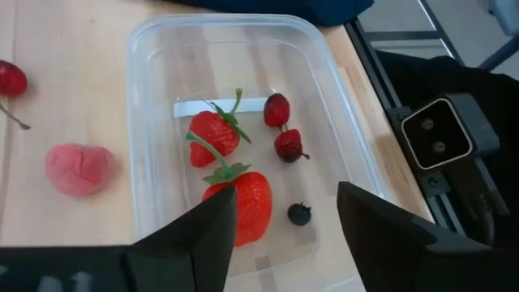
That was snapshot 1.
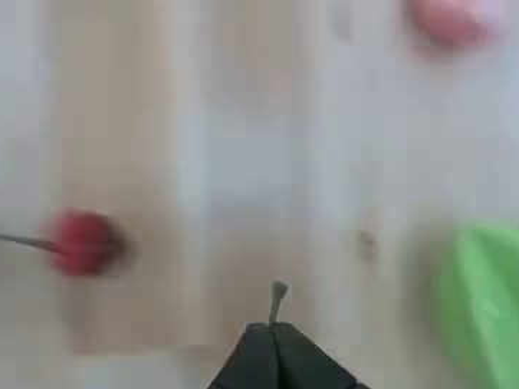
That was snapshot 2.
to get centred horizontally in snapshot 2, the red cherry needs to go right.
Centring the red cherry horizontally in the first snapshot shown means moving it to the right.
